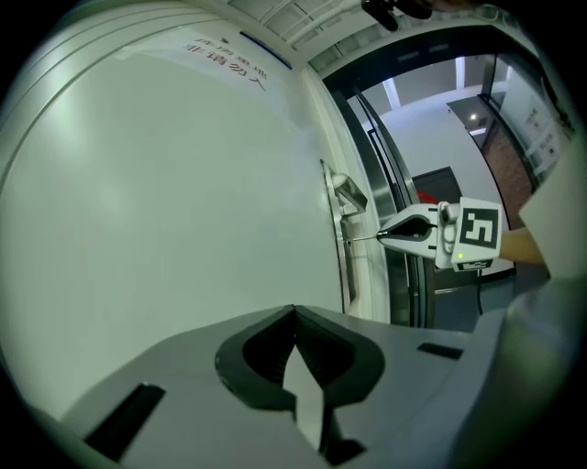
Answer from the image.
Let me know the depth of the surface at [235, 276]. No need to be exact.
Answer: Around 11 centimetres.
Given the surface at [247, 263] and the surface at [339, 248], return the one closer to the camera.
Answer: It looks like the surface at [247, 263] is nearer.
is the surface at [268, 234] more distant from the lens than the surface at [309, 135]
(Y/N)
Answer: N
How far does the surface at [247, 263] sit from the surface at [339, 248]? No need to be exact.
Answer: It comes to 19 centimetres.
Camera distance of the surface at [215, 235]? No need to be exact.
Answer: Estimated at 11 centimetres.
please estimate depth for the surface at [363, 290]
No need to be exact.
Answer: About 28 centimetres from the camera.
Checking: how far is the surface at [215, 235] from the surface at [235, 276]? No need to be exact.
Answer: Roughly 4 centimetres in a straight line.
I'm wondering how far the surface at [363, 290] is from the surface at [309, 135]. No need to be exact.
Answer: Best guess: 39 centimetres.
